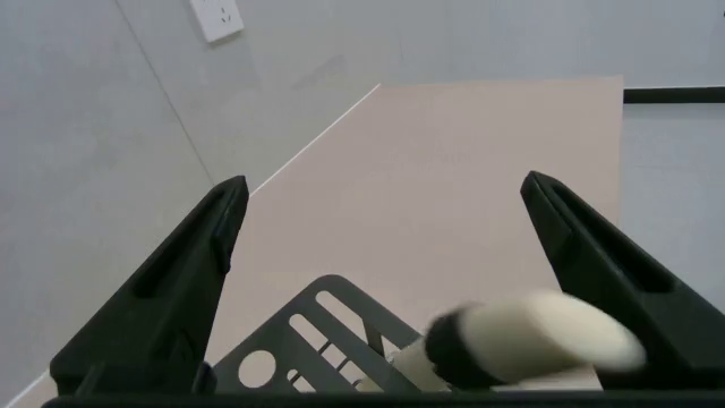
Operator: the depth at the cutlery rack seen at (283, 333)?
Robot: Estimated at 18.1 cm.
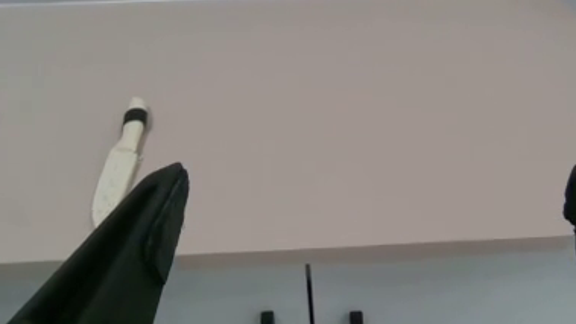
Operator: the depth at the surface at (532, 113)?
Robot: Estimated at 50.2 cm.
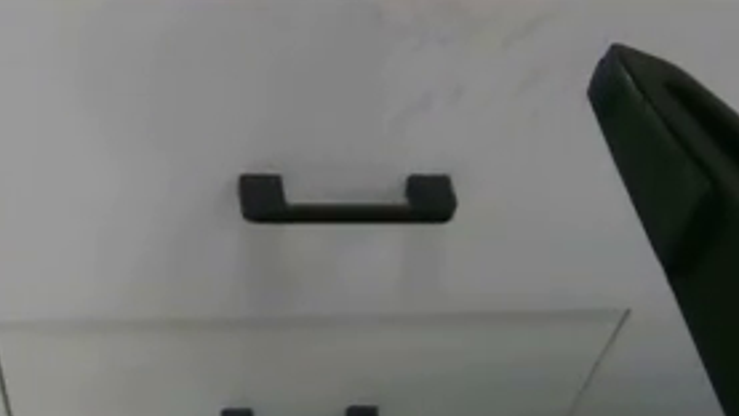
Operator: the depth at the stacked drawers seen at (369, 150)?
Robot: Estimated at 40.5 cm.
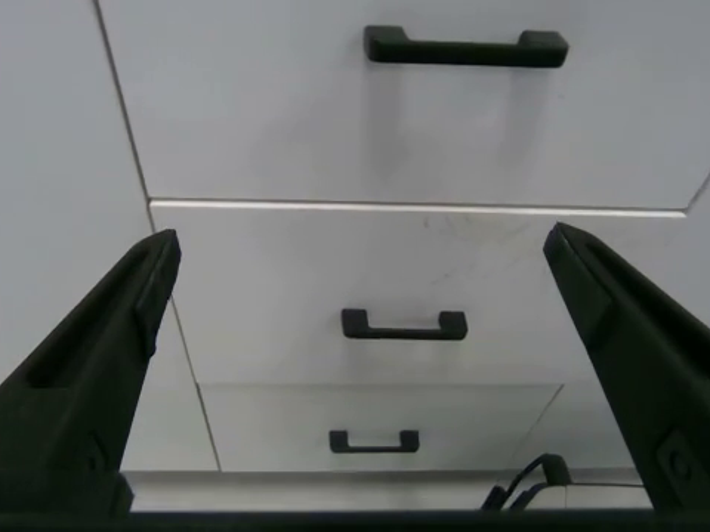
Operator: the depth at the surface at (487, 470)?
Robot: Estimated at 63.7 cm.
